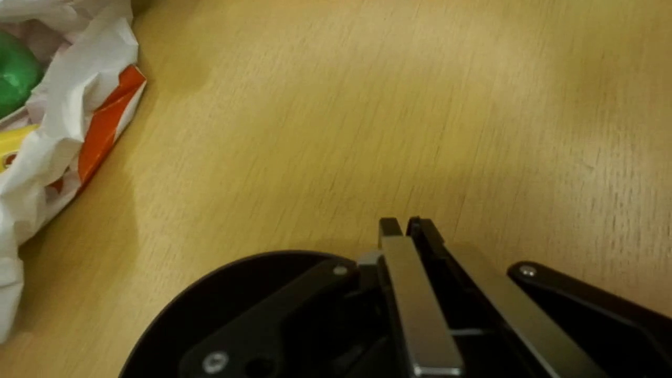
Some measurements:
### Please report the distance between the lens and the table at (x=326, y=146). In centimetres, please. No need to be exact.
29 centimetres

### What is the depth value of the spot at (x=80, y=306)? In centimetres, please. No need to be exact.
28 centimetres

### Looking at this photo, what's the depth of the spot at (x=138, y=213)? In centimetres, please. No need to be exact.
30 centimetres

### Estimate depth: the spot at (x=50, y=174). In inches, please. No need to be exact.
11 inches

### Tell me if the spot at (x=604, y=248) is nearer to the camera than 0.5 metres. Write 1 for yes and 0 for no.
1

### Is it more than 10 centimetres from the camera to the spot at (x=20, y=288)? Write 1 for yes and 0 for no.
1

